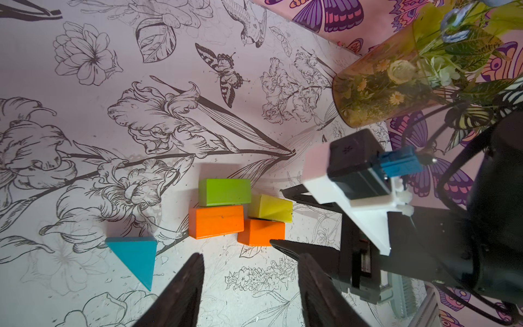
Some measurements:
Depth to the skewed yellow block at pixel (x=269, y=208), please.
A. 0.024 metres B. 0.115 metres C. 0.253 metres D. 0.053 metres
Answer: C
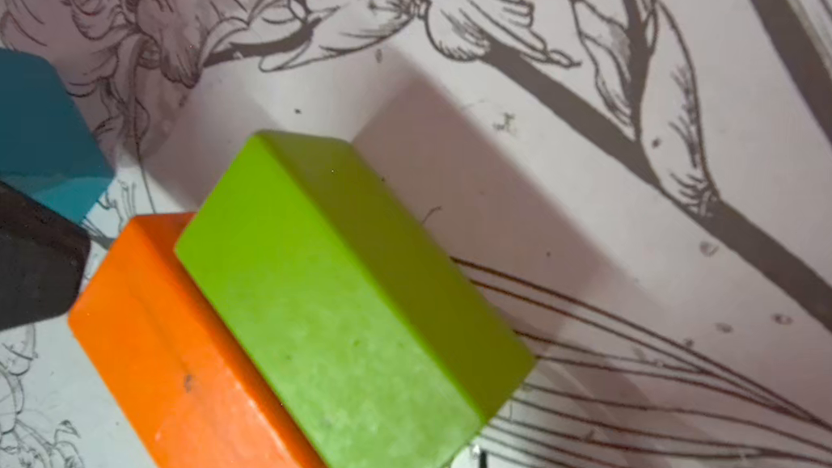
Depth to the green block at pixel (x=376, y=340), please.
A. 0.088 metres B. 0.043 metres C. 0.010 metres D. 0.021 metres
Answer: A
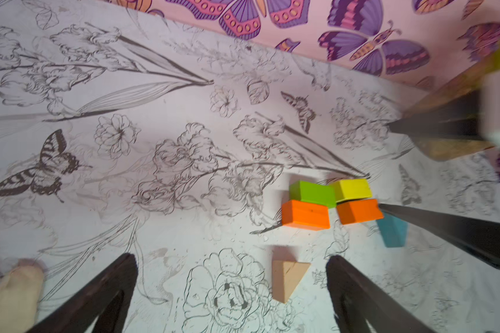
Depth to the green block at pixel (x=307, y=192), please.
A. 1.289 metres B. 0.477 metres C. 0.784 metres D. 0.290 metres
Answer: D
